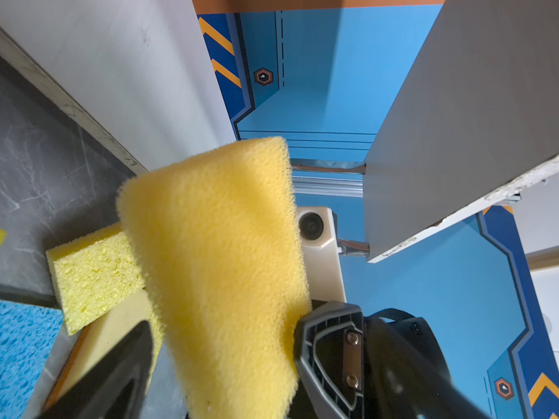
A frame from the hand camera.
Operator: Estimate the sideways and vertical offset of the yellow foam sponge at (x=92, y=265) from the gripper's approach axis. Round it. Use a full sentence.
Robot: Move the gripper 14 centimetres to the left and 6 centimetres down.
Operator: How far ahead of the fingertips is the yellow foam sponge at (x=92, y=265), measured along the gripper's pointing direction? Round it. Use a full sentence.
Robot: Along the tool axis, the yellow foam sponge at (x=92, y=265) sits beyond the tool tip by 10 centimetres.
